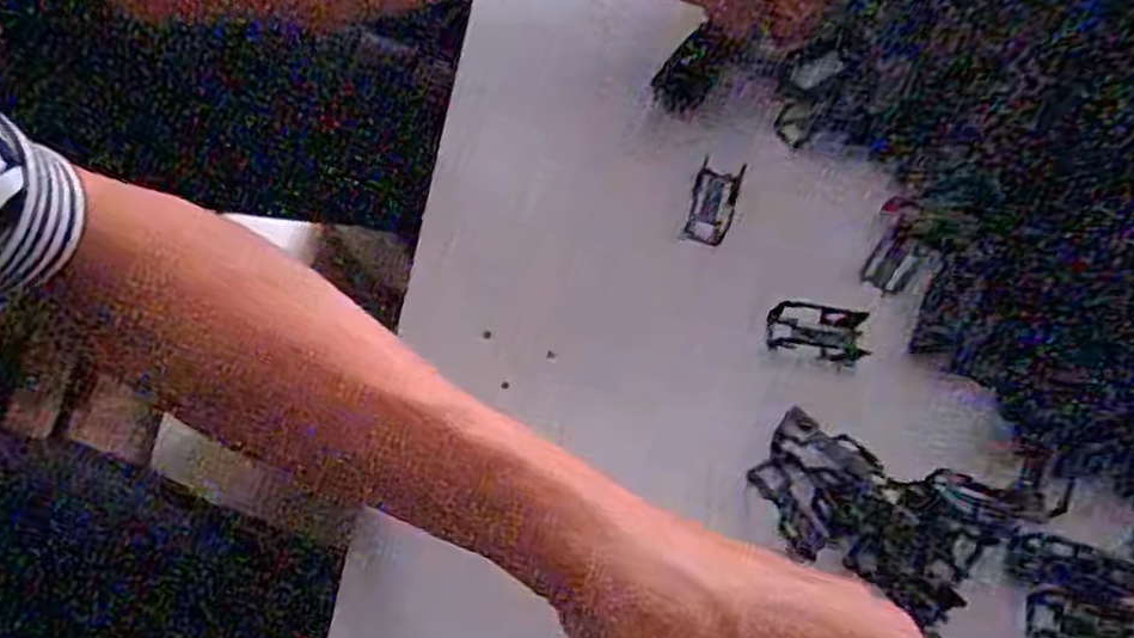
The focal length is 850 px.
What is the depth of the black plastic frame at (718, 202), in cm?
39.2
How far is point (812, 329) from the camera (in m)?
0.36
